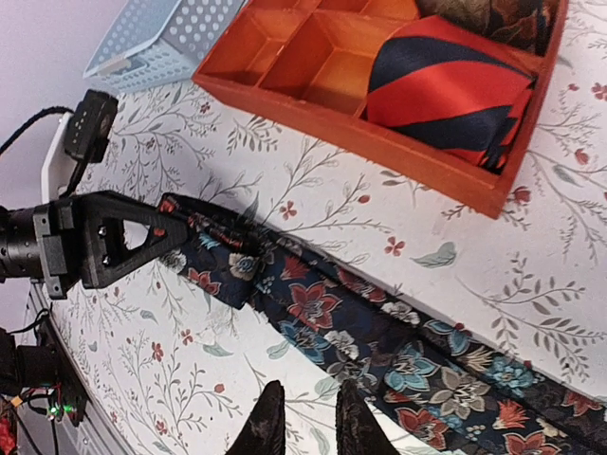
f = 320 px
What is the current distance between the fingertips and the brown roll at pixel (493,15)? Use inches.
around 7.5 inches
The tray at pixel (379,148) is on the left or the right of the end effector?
right
Measure how far the tray at pixel (379,148) sits above or below the gripper's centerline in the wrist view. Use inches.
up: 2.0 inches
Would the gripper still be short of the tray at pixel (379,148) after advancing 3 inches in the direction it points? Answer yes or no.
yes
